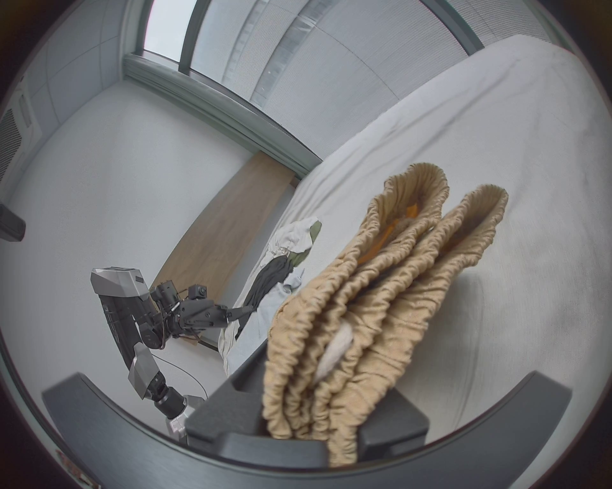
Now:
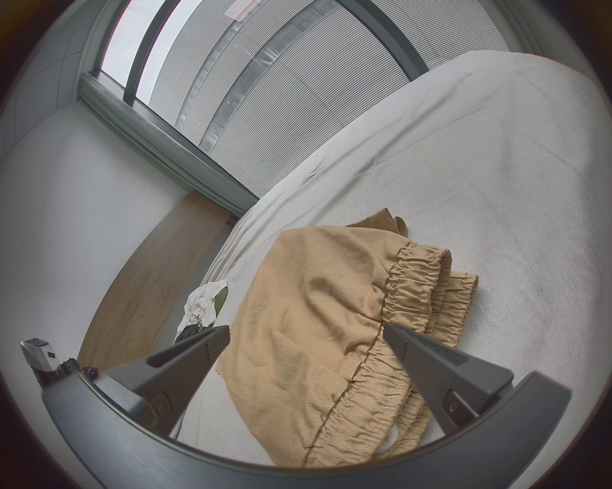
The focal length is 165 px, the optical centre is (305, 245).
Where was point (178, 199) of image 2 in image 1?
[245, 159]
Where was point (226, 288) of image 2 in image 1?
[318, 221]
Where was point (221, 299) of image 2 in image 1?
[315, 229]
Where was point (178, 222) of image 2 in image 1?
[248, 179]
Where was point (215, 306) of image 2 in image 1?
[311, 234]
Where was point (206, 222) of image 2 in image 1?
[273, 180]
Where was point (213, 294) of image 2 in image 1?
[306, 226]
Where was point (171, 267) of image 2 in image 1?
[244, 218]
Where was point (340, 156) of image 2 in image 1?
[420, 116]
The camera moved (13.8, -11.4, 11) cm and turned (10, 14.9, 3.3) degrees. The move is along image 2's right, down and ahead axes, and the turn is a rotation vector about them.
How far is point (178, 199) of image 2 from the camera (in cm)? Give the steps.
Same point in image 1: (245, 159)
Lens distortion: too large to triangulate
Estimated depth ≈ 112.1 cm
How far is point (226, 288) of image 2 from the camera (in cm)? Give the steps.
Same point in image 1: (318, 221)
Lens distortion: too large to triangulate
Estimated depth ≈ 46.9 cm
